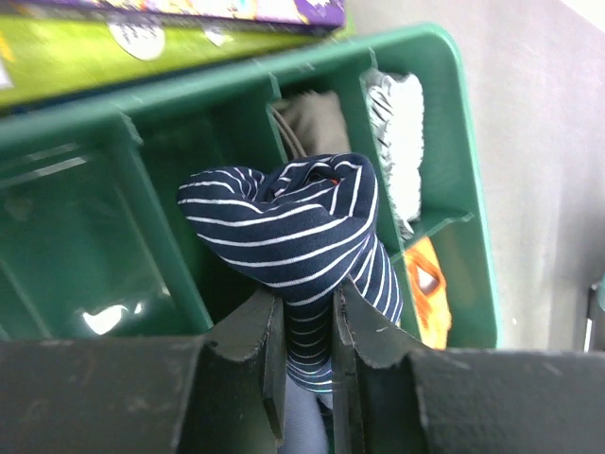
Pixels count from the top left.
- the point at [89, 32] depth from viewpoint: 14.8 cm.
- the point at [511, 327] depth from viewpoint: 46.4 cm.
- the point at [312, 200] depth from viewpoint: 11.4 cm.
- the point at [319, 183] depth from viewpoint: 12.4 cm.
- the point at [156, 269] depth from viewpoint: 19.9 cm.
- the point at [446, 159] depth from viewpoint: 23.7 cm.
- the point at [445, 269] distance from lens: 27.2 cm.
